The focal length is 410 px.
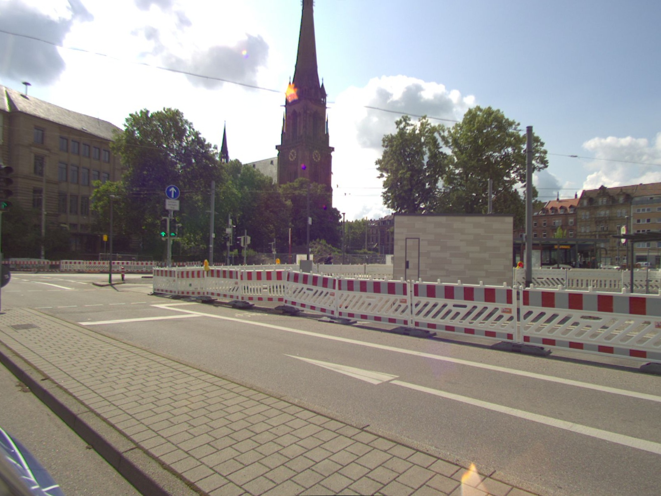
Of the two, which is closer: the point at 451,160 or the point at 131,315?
the point at 131,315

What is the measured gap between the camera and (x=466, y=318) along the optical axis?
38.1 feet

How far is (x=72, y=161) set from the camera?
62790 millimetres

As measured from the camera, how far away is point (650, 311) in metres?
5.70

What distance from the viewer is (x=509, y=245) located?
492 inches

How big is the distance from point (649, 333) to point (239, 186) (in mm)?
61166

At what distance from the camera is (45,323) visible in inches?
327

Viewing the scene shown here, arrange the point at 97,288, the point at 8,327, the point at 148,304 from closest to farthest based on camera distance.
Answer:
the point at 8,327
the point at 148,304
the point at 97,288

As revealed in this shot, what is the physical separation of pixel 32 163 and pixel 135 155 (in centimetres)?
1712

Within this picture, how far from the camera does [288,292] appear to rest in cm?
1794

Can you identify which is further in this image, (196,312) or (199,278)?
(199,278)

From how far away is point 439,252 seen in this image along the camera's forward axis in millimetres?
12835

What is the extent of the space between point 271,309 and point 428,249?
5.30 meters

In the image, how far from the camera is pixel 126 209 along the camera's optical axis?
2078 inches

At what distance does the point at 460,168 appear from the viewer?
160ft

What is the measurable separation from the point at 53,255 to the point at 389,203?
39980mm

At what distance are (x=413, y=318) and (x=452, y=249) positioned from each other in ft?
8.75

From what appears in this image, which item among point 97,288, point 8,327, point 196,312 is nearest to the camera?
point 8,327

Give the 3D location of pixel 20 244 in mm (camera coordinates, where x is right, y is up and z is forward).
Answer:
(-40496, 485, 55289)

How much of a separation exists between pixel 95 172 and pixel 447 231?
68452 mm

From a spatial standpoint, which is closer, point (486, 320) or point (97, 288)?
point (486, 320)

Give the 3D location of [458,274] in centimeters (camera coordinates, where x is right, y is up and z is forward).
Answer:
(400, -81, 1271)

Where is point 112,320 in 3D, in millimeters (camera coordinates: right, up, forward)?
(-5101, -1649, 9836)
